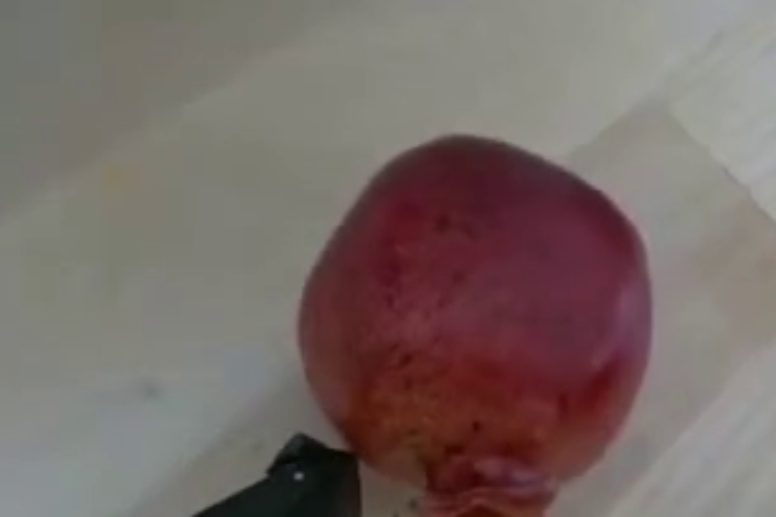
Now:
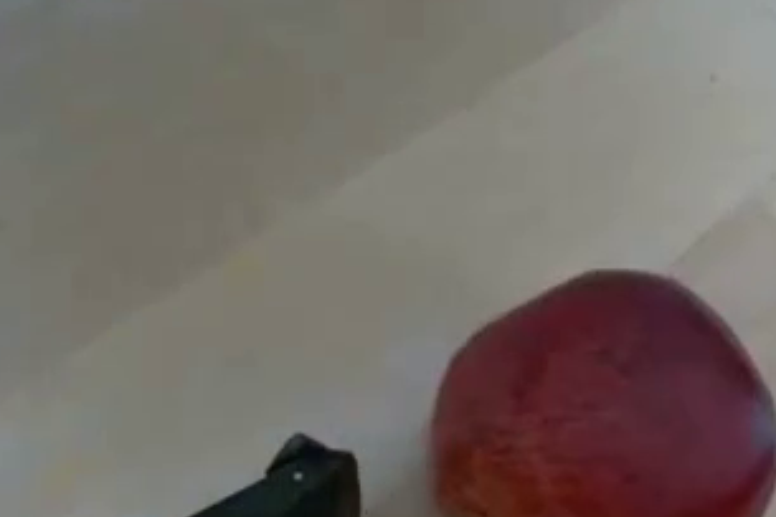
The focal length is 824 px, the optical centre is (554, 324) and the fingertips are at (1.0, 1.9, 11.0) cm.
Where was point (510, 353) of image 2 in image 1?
[372, 241]
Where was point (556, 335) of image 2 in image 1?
[416, 213]
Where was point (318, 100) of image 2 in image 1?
[187, 3]
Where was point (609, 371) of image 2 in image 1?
[476, 242]
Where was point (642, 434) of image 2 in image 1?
[510, 304]
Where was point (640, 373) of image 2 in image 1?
[508, 244]
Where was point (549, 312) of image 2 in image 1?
[401, 186]
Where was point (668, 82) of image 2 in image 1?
out of view
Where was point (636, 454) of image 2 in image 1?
[504, 324]
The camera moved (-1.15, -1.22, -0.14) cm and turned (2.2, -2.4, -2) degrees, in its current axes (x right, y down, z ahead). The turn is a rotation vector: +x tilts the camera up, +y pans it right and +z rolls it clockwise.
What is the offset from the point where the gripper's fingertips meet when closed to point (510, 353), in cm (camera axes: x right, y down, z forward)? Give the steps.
Match in image 1: (372, 241)
Lens distortion: small
Without the rotation = (372, 241) rotated by (-2.2, 2.4, 2) degrees = (411, 268)
Shift in x = 411 - 510 = -99 px
Pixels from centre = 411 - 554 = -143 px
Depth = (focal length × move right - pixels from centre × move ahead) / shift = (824 × (-1.15) - (-143) × (-0.14)) / (-99) = (-947.6 - 20.02) / (-99) = -967.62 / (-99) = 9.8 cm
Right of the camera = (x - centre x) × depth / focal length = (510 - 554) × 9.8 / 824 = -0.5 cm
Down from the camera = (y - centre y) × depth / focal length = (353 - 324) × 9.8 / 824 = 0.3 cm
Offset = (right, down, depth) - fingertips = (-0.5, 0.3, 9.8) - (1.0, 1.9, 11.0) = (-1.5, -1.6, -1.2) cm
Is that point where the fingertips would close? no
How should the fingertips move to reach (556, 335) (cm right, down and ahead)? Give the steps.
Match in image 1: (416, 213)
Lens distortion: small
Without the rotation = (416, 213) rotated by (-2.2, 2.4, 2) degrees = (455, 242)
Shift in x = 455 - 556 = -101 px
Pixels from centre = 455 - 554 = -99 px
Depth = (focal length × move right - pixels from centre × move ahead) / shift = (824 × (-1.15) - (-99) × (-0.14)) / (-101) = (-947.6 - 13.86) / (-101) = -961.46 / (-101) = 9.5 cm
Right of the camera = (x - centre x) × depth / focal length = (556 - 554) × 9.5 / 824 = 0.0 cm
Down from the camera = (y - centre y) × depth / focal length = (335 - 324) × 9.5 / 824 = 0.1 cm
Offset = (right, down, depth) - fingertips = (0.0, 0.1, 9.5) - (1.0, 1.9, 11.0) = (-1.0, -1.8, -1.5) cm
Is that point where the fingertips would close? no
